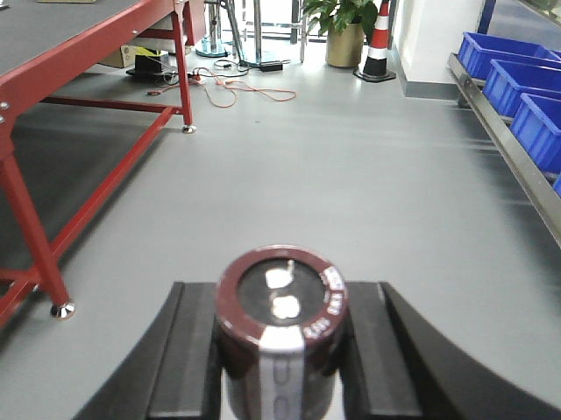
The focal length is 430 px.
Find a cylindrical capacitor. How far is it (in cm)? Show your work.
Position in the image: (281, 295)
Edges: (220, 332), (342, 332)
Apparent size = 342 - 220 = 122 px
Physical size ≈ 2.7 cm
Depth = focal length · physical size / apparent size = 430 · 2.7 / 122 = 9.5 cm
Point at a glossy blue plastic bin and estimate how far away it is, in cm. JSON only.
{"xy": [536, 122], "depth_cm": 163.4}
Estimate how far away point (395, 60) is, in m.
3.392
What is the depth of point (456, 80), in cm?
248.1
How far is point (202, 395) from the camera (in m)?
0.082
